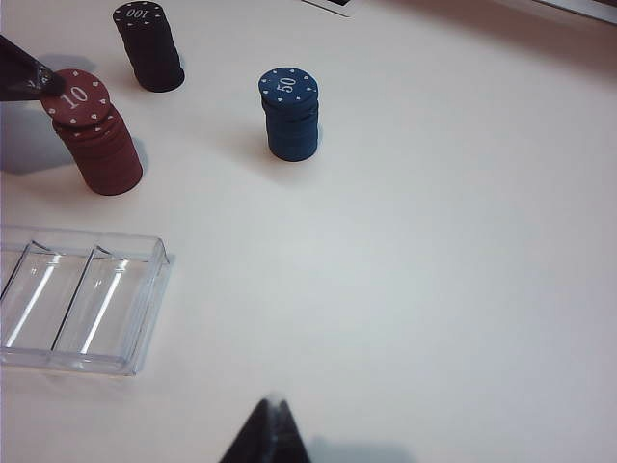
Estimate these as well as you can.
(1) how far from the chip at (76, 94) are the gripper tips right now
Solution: 10 in
